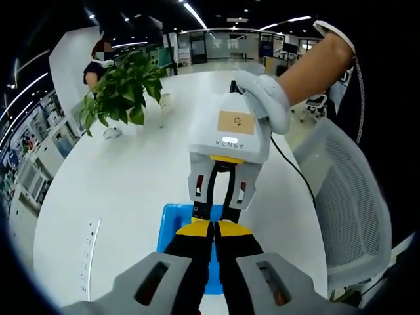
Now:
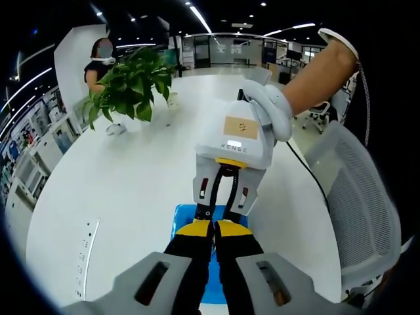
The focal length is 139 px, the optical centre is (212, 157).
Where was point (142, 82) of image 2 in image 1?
[132, 89]
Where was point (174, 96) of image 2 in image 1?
[167, 97]
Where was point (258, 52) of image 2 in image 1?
[255, 46]
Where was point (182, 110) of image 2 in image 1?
[176, 110]
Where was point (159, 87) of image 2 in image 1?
[150, 91]
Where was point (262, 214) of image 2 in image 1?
[247, 213]
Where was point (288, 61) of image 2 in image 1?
[285, 54]
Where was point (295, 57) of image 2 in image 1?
[292, 50]
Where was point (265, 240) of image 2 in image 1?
hidden
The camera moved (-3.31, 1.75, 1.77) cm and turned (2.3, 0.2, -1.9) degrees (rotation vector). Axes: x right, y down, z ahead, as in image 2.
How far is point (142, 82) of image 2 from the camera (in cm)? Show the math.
Same point in image 1: (132, 89)
Lens distortion: too large to triangulate
Depth by eye ≈ 33.0 cm
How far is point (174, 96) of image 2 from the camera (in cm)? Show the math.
Same point in image 1: (167, 97)
Lens distortion: too large to triangulate
Depth by eye ≈ 61.6 cm
